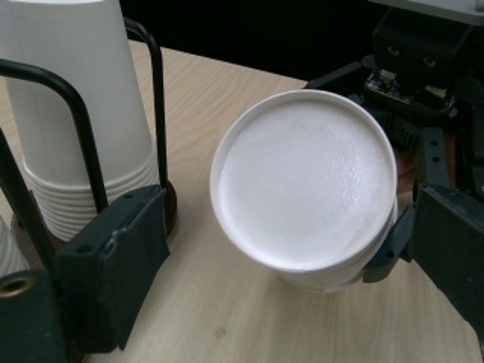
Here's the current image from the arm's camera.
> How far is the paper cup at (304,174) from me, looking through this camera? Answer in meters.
around 0.098 m
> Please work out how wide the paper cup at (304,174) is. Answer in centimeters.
around 5.5 cm
